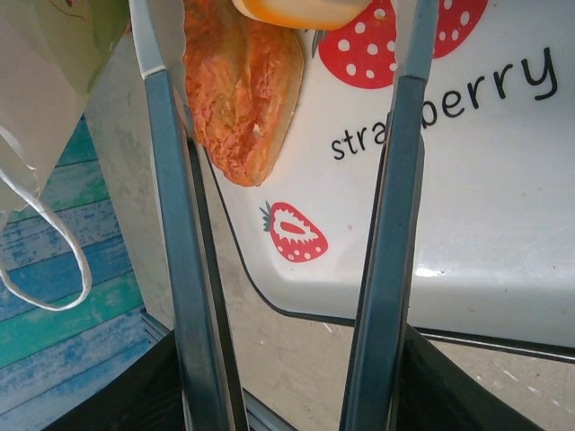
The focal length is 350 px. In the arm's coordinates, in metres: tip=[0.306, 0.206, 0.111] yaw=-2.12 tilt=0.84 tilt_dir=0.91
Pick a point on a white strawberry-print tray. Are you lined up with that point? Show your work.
White strawberry-print tray: pixel (504, 224)
Going straight down, the gripper lands at: (293, 333)
Offset right in the image ≈ 0.015 m
Offset up in the image ≈ 0.006 m
Image right, in the arm's axes = (cos(yaw), sin(yaw)) = (cos(-2.12), sin(-2.12)) = (-0.522, -0.853)
Image up, in the arm's axes = (-sin(yaw), cos(yaw)) = (0.853, -0.522)
Move = offset right × image right + offset up × image up = 0.015 × (-0.522, -0.853) + 0.006 × (0.853, -0.522) = (-0.003, -0.016) m
New position = tip + move = (0.306, 0.206) + (-0.003, -0.016) = (0.303, 0.190) m
Distance to move = √((-0.003)² + (-0.016)²) = 0.016 m
Lined up (within 0.02 m)? 0.016 < 0.02, so yes
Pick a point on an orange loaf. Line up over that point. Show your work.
Orange loaf: pixel (241, 94)
Going straight down, the gripper lands at: (293, 333)
Offset right in the image ≈ -0.129 m
Offset up in the image ≈ 0.052 m
Image right, in the arm's axes = (cos(yaw), sin(yaw)) = (cos(-2.12), sin(-2.12)) = (-0.522, -0.853)
Image up, in the arm's axes = (-sin(yaw), cos(yaw)) = (0.853, -0.522)
Move = offset right × image right + offset up × image up = -0.129 × (-0.522, -0.853) + 0.052 × (0.853, -0.522) = (0.112, 0.083) m
New position = tip + move = (0.306, 0.206) + (0.112, 0.083) = (0.418, 0.289) m
Distance to move = √(0.112² + 0.083²) = 0.139 m
Lined up before moving (within 0.02 m)? 0.139 ≥ 0.02, so no
